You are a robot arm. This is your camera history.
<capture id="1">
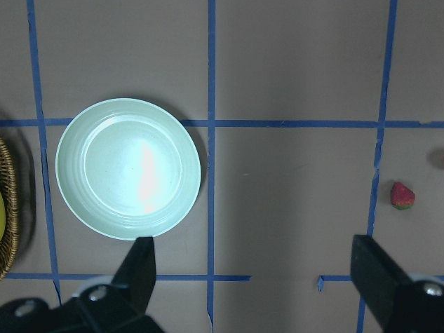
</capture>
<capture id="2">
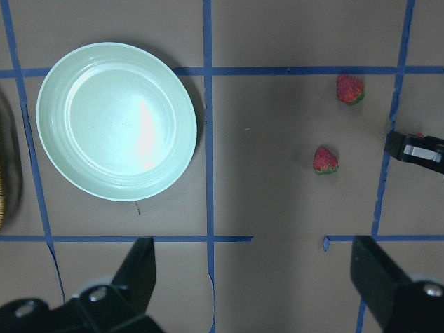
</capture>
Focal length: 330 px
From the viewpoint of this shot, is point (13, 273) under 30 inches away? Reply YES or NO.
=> YES
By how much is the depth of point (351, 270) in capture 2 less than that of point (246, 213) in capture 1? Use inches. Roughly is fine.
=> 13
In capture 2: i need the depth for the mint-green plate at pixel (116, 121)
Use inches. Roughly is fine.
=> 17
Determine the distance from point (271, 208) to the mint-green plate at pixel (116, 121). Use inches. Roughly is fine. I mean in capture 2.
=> 9
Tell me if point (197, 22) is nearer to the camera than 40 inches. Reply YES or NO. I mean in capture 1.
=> YES
